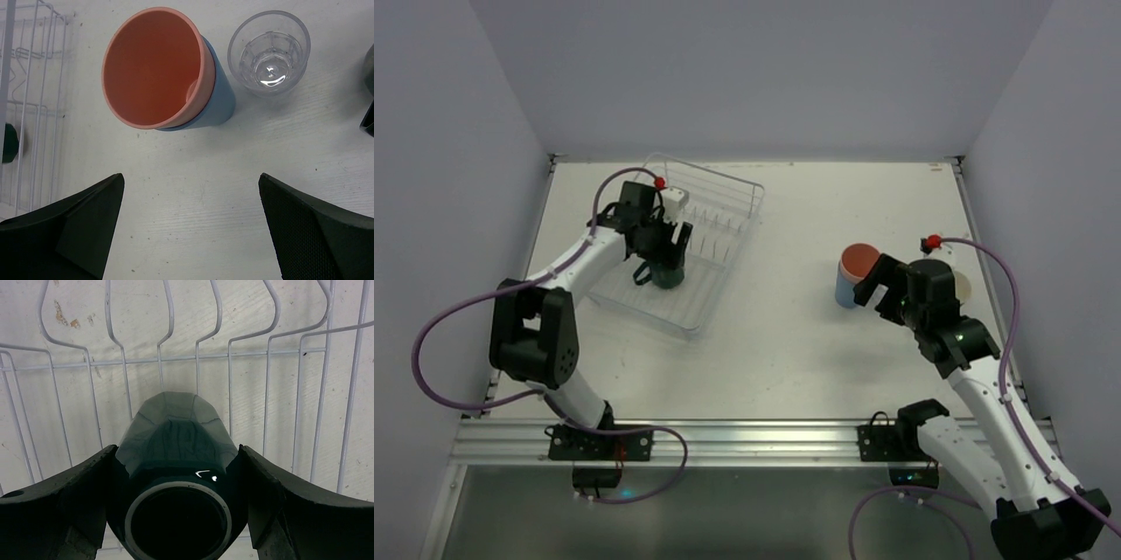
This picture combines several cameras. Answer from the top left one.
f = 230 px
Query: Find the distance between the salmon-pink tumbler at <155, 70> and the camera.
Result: 223 millimeters
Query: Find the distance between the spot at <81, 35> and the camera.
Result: 401 millimeters
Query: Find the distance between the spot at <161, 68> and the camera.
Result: 228 millimeters
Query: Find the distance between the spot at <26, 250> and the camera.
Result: 61 millimeters
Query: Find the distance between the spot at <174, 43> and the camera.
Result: 196 millimeters
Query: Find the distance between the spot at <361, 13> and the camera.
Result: 245 millimeters
